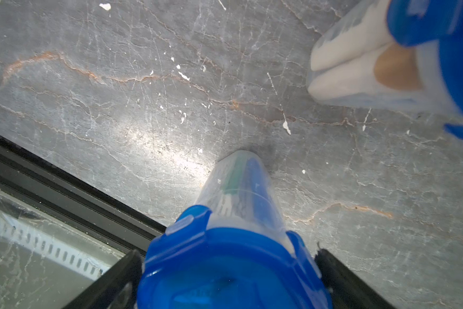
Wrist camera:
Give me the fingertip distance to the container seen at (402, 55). 114 millimeters
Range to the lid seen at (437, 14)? 54 millimeters
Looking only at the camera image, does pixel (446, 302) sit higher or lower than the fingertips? Lower
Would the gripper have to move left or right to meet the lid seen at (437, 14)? Right
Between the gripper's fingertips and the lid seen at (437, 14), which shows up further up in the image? The lid seen at (437, 14)
